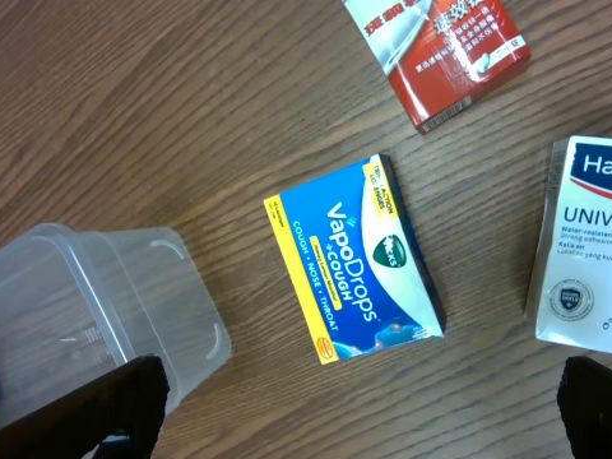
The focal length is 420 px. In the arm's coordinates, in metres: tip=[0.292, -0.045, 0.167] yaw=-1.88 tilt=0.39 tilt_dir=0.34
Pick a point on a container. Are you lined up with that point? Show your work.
Container: at (59, 281)
Going straight down, the gripper lands at: (422, 254)
Error right in the picture ≈ -0.308 m
Error up in the picture ≈ -0.043 m
Picture right, in the arm's axes = (cos(yaw), sin(yaw)) = (cos(-1.88), sin(-1.88)) = (-0.304, -0.953)
Picture up, in the arm's axes = (-sin(yaw), cos(yaw)) = (0.953, -0.304)
Move = error right · picture right + error up · picture up = -0.308 · (-0.304, -0.953) + (-0.043) · (0.953, -0.304) = (0.053, 0.307) m
Target = tip + move = (0.292, -0.045) + (0.053, 0.307) = (0.345, 0.262) m
Distance to move = √(0.053² + 0.307²) = 0.312 m
Lined up (within 0.02 m)? 0.312 ≥ 0.02, so no
